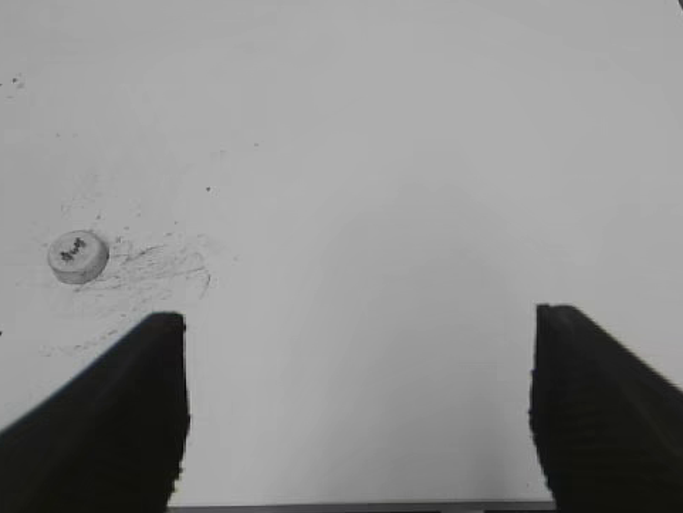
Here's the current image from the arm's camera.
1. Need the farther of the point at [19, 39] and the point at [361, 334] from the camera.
The point at [19, 39].
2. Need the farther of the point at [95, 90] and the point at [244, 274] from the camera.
The point at [95, 90].
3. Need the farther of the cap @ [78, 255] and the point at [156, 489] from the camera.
The cap @ [78, 255].
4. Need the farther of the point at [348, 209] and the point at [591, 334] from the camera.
The point at [348, 209].
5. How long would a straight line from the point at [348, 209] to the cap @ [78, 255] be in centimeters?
They're about 15.2 cm apart.
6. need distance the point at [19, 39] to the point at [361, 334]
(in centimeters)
Straight line: 33.8 cm.
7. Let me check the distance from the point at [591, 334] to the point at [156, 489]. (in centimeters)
Around 6.8 cm.
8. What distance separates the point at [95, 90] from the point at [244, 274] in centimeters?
Straight line: 18.5 cm.
